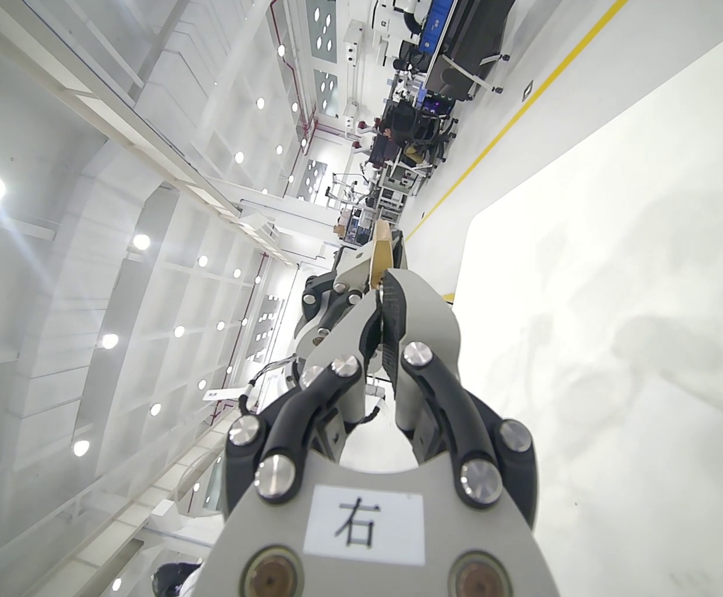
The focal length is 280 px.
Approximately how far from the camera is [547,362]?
0.957 feet

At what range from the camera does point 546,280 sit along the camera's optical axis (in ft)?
1.048

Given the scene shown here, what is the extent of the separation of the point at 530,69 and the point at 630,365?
281.9 centimetres

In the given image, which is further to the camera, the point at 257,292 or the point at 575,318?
the point at 257,292

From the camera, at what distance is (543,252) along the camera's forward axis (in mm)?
335

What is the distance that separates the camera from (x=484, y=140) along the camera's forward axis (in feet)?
8.741

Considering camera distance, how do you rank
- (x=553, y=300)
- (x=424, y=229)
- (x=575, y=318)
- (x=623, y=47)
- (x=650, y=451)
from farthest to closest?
(x=424, y=229) > (x=623, y=47) > (x=553, y=300) > (x=575, y=318) > (x=650, y=451)

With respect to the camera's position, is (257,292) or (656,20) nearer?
(656,20)

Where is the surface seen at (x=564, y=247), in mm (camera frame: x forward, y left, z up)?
(301, -233, 59)

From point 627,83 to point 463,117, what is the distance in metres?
3.039

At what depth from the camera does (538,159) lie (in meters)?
1.644

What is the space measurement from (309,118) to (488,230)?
713.1cm

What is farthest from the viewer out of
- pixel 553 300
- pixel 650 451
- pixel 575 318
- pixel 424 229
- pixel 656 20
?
pixel 424 229

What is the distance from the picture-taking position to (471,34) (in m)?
2.249

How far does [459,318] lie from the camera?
0.532 metres

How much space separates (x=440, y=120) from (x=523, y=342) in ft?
16.632

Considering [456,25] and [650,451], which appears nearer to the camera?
[650,451]

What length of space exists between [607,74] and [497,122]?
137.6cm

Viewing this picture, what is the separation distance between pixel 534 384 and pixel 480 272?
0.237 meters

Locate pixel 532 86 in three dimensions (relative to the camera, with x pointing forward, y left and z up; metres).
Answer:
(1.919, -1.309, 1.617)

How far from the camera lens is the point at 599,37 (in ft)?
4.127

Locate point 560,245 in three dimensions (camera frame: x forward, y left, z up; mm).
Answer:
(307, -233, 63)

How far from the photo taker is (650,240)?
0.672 ft
